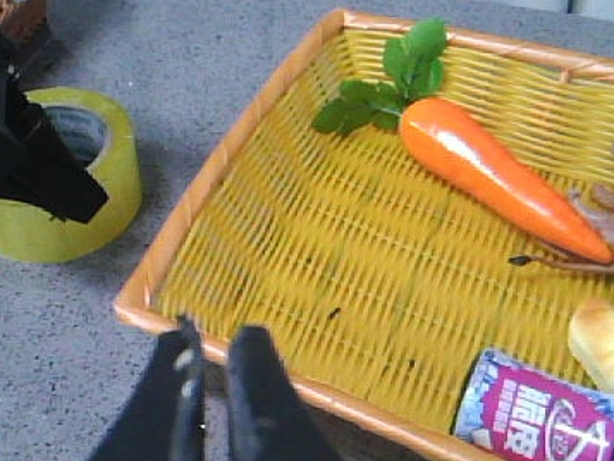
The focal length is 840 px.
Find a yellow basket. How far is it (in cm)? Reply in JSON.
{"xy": [324, 238], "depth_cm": 49.2}
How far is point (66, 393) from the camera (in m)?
0.437
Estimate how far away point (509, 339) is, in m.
0.434
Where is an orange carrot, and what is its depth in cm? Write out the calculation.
Location: (442, 135)
Opposite edges: (408, 107), (586, 259)
Size in the image = √((586 - 408)² + (259 - 107)²) = 234 px
Actual size ≈ 13.3 cm
Distance from the camera = focal length · actual size / size in the image = 840 · 13.3 / 234 = 47.7 cm
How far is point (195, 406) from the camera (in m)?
0.091
